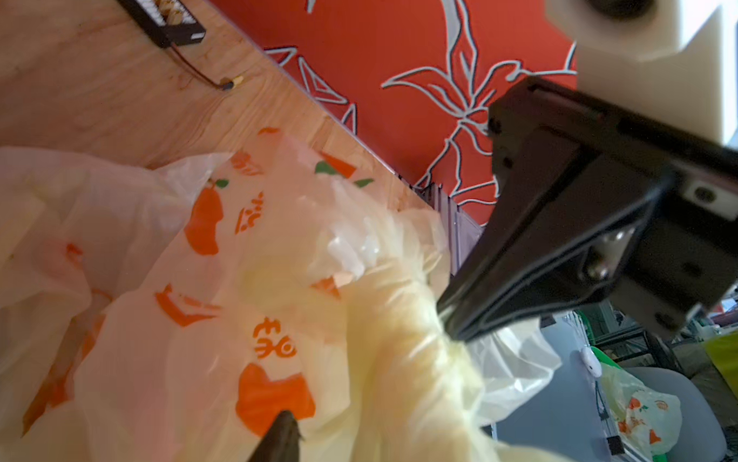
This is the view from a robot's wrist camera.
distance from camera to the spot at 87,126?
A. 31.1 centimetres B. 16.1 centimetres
A.

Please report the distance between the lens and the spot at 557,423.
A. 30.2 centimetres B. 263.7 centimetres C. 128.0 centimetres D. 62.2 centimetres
D.

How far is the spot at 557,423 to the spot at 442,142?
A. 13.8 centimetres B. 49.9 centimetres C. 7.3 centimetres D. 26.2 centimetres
B.

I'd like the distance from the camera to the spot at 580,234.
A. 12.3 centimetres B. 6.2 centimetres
A.

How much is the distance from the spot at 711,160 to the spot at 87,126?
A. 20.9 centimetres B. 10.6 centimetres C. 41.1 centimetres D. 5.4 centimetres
C.

